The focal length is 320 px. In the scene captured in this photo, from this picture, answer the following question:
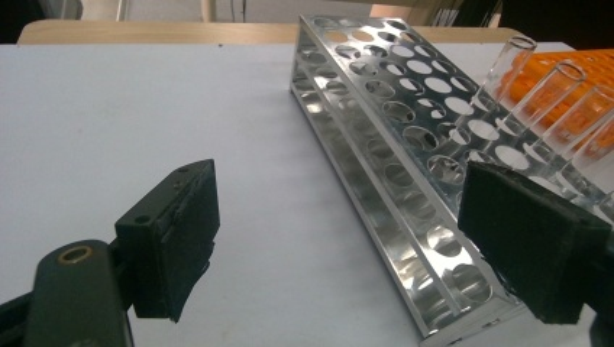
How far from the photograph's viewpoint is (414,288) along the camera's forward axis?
0.566 feet

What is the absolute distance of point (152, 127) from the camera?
24.3cm

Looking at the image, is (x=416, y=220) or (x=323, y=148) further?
(x=323, y=148)

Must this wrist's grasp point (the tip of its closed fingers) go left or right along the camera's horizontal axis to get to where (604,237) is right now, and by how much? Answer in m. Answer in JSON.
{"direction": "right", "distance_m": 0.049}

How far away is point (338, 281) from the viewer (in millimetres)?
184

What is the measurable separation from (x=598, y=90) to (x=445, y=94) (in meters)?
0.226

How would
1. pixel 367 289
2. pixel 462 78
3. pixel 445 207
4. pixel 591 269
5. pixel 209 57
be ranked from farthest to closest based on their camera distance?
pixel 209 57 → pixel 462 78 → pixel 367 289 → pixel 445 207 → pixel 591 269

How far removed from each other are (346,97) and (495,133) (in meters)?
0.099

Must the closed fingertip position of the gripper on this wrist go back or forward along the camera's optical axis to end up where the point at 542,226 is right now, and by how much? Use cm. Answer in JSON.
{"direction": "back", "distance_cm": 4.2}

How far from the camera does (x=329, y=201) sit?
0.223 meters

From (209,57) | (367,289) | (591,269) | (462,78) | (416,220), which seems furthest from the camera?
(209,57)

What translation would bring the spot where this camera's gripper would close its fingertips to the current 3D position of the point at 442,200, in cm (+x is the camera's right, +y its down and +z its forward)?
(5.1, 1.0, 2.8)

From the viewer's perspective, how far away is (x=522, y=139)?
18.6cm

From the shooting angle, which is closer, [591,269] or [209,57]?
[591,269]

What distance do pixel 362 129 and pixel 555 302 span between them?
0.500 ft

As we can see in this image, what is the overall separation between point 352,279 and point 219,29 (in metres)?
0.372

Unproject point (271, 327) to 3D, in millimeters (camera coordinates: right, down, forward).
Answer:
(-18, 79, 161)

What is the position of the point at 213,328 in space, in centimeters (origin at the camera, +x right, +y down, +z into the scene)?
(-4.6, 7.7, 15.6)

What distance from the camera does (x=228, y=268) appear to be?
0.585 feet

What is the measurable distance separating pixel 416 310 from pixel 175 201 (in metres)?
0.148

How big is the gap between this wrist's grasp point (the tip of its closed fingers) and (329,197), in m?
0.115

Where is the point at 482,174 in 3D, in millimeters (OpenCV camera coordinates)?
(50, 0, 90)

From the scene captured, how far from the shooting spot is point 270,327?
0.527 feet

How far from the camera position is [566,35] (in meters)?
1.100

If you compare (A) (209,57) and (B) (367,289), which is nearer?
(B) (367,289)

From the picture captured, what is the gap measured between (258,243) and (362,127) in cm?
10.0

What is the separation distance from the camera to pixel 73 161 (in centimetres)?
21.0
